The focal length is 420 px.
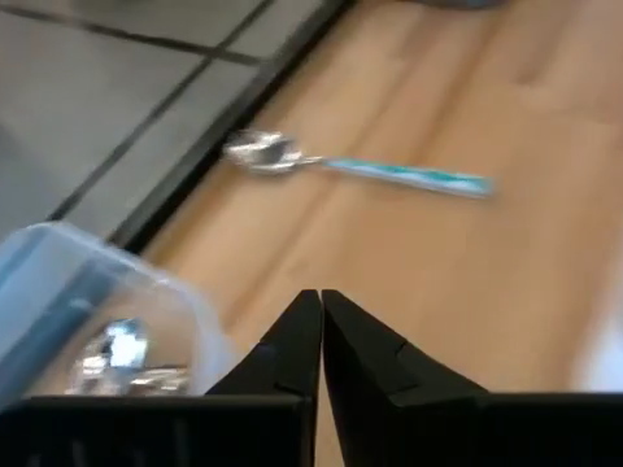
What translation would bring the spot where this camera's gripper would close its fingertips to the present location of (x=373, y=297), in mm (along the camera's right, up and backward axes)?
(32, -16, -131)

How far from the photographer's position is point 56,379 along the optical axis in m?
0.246

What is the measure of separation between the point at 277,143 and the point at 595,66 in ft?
0.747

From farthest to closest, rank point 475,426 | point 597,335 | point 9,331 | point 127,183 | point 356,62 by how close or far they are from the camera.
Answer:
point 127,183 > point 356,62 > point 9,331 > point 597,335 > point 475,426

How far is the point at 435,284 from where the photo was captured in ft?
0.783

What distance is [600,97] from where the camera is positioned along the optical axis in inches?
11.37

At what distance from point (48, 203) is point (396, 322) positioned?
1.845 metres

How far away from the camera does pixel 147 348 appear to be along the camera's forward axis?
24.7cm

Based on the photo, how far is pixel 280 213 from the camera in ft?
0.942

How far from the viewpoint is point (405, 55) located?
1.159ft

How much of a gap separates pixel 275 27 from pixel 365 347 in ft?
7.252

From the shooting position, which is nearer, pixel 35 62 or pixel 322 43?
pixel 322 43

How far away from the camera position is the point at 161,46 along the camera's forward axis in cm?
217.3

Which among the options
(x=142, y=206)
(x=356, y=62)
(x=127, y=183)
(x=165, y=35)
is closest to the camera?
(x=142, y=206)

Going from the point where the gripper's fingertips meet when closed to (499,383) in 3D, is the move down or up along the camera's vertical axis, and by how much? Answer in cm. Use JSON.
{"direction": "down", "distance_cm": 5.2}

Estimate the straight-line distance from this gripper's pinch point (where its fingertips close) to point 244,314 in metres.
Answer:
0.149

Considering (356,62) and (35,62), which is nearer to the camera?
(356,62)

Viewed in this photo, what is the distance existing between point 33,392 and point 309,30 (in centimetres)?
35.1

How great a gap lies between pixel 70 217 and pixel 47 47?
1549mm

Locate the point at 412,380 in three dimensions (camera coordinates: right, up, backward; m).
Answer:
(0.014, -0.021, -0.062)

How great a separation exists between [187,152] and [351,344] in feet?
0.908

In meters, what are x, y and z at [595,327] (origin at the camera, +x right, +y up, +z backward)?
(0.136, -0.046, -0.210)

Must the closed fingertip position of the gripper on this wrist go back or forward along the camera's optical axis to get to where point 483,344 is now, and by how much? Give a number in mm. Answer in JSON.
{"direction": "forward", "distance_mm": 106}

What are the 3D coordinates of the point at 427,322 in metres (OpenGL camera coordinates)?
(0.061, -0.047, -0.228)

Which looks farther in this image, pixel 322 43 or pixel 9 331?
pixel 322 43

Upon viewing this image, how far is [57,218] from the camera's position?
5.252ft

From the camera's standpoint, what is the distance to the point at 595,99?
28.9 cm
